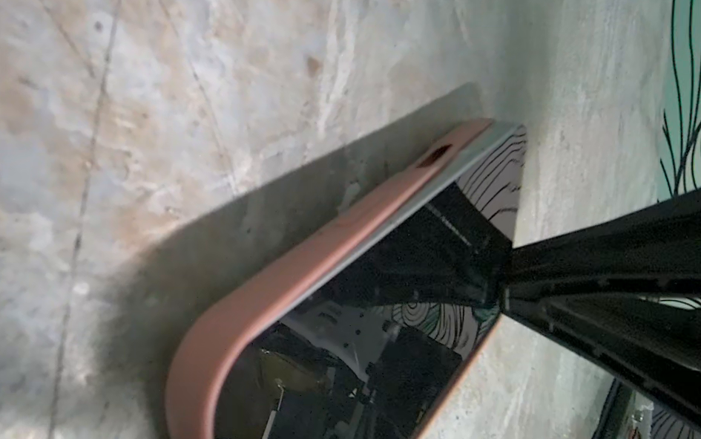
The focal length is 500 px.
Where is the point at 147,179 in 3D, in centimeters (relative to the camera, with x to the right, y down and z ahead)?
(-3.4, -0.6, 7.9)

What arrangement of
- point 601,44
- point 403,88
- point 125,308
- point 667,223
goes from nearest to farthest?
point 125,308
point 403,88
point 667,223
point 601,44

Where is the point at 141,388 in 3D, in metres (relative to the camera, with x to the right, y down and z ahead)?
(-0.037, 0.028, 0.081)

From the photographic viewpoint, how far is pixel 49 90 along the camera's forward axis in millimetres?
64

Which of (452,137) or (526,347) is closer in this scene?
(452,137)

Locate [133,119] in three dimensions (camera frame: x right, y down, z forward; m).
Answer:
(-0.035, -0.015, 0.075)

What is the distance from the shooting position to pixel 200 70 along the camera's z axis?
0.086 metres

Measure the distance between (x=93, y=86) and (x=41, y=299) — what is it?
31 millimetres

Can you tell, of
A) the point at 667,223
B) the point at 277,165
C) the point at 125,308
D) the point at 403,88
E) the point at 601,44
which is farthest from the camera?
the point at 601,44

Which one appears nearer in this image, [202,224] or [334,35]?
[202,224]

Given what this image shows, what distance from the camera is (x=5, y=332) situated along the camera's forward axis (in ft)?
0.200

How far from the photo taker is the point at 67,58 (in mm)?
65

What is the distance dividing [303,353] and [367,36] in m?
0.076

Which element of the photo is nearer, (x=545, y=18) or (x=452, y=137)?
(x=452, y=137)

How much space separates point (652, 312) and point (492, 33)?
0.103 metres

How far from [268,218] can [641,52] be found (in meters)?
0.429

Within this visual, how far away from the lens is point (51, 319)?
0.218 feet

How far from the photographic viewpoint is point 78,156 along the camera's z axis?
0.068m

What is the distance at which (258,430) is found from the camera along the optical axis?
87 millimetres

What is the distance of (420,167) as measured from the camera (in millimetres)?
147

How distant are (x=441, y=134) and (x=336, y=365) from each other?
8.9 centimetres

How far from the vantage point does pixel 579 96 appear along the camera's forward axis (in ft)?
1.014
